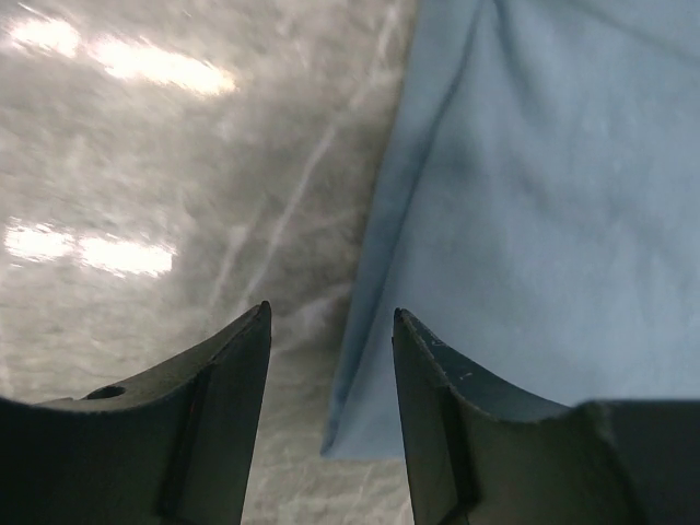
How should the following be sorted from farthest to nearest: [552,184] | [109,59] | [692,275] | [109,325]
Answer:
[692,275] → [552,184] → [109,325] → [109,59]

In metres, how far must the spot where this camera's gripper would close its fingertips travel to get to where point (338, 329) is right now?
0.033

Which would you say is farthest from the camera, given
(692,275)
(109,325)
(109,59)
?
(692,275)

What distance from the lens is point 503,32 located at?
16.0 centimetres

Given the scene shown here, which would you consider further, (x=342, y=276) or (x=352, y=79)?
(x=342, y=276)

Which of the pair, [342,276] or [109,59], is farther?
[342,276]

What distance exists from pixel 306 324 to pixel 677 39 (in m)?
0.195

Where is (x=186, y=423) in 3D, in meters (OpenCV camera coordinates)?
(-0.028, 0.028, 0.074)

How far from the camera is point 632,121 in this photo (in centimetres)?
18.4

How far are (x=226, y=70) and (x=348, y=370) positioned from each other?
125 millimetres

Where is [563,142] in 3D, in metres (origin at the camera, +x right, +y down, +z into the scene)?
(0.091, -0.052, 0.179)

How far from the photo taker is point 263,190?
15.7 centimetres

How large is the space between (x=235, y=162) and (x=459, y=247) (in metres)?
0.094

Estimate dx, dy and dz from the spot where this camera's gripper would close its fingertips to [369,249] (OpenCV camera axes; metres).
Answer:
(0.014, -0.024, 0.023)

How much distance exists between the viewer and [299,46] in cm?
14.5

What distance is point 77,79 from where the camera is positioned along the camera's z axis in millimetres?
134

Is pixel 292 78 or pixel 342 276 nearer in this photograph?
pixel 292 78

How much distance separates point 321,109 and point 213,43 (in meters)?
0.041

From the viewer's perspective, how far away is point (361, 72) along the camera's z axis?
0.153 metres

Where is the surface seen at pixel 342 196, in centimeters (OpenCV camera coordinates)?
(-0.2, -2.6, 16.4)

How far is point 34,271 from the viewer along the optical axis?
0.147 m

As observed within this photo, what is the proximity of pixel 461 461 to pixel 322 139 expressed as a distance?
123mm

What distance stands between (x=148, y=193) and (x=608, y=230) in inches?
7.67

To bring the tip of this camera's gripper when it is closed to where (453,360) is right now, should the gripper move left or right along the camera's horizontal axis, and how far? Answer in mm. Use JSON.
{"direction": "right", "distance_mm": 30}

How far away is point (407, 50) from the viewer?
15.4 centimetres

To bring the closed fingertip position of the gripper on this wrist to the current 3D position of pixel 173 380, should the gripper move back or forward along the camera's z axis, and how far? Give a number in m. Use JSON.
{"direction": "back", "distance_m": 0.066}

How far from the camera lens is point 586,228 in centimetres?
19.1
